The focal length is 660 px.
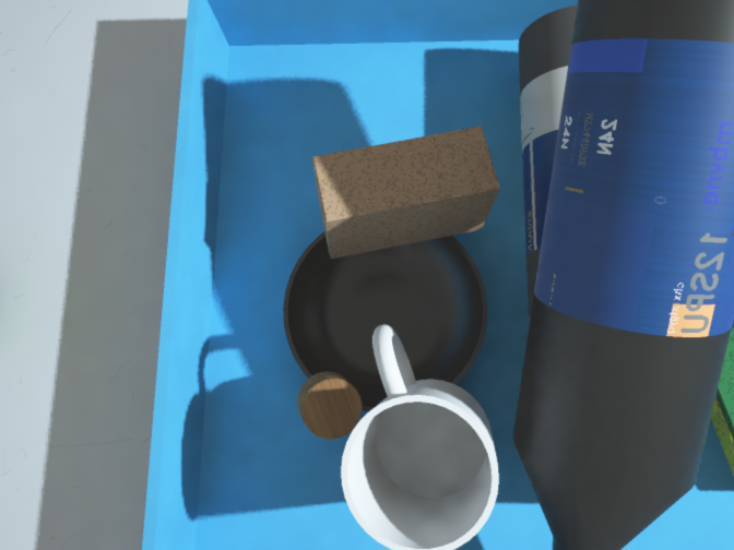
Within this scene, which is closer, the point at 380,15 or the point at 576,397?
the point at 576,397

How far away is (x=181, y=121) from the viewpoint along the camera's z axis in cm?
41.2

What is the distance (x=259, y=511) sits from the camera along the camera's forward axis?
1.401ft

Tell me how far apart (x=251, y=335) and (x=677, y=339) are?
274 millimetres

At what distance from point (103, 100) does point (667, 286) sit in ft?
1.380

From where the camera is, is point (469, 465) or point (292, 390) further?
point (292, 390)

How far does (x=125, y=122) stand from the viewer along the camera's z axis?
0.497 meters

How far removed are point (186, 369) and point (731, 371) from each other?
1.091 feet

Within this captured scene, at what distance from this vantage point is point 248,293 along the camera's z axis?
459 mm

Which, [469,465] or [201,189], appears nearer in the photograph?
[469,465]

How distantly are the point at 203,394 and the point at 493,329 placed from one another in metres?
0.198

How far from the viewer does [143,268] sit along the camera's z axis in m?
0.471

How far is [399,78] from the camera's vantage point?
488 mm

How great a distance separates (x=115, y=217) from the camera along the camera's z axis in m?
0.481

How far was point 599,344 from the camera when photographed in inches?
11.13

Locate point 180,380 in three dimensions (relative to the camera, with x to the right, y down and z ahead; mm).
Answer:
(-112, 63, 398)

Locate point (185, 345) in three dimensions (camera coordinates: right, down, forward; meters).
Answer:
(-0.111, 0.043, 0.405)
